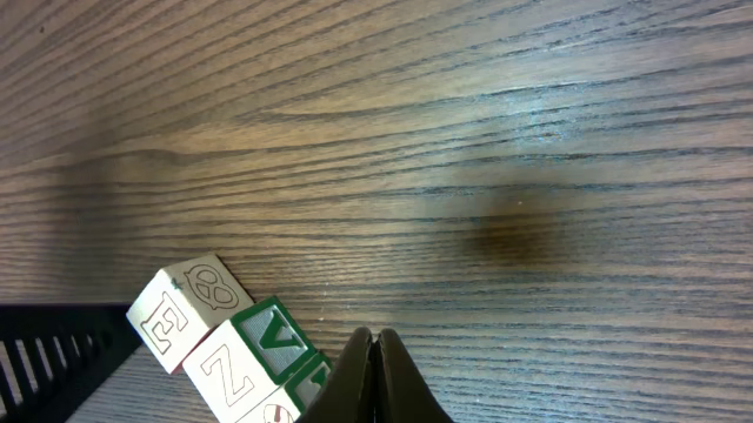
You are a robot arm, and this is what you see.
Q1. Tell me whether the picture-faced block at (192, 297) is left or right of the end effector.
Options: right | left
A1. left

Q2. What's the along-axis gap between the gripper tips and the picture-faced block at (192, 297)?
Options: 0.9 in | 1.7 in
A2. 1.7 in

